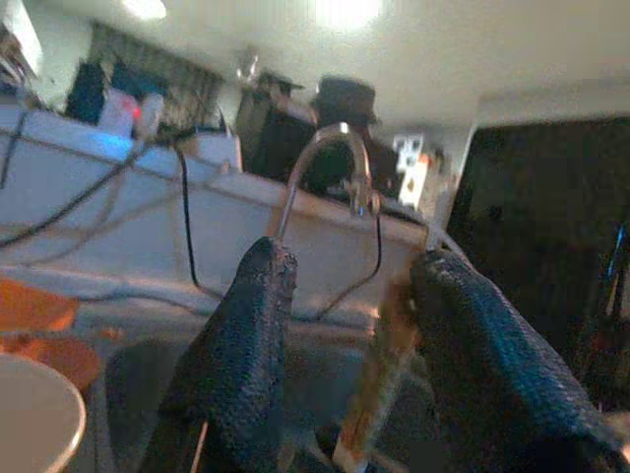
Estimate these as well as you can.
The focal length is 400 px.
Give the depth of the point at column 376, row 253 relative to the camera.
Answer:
78.3 centimetres
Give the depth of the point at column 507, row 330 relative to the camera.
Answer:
6.5 centimetres
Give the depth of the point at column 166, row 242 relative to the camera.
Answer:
58.4 centimetres
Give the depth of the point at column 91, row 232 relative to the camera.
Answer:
52.8 centimetres
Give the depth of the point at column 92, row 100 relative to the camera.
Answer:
54.2 centimetres
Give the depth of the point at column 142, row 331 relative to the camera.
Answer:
49.4 centimetres
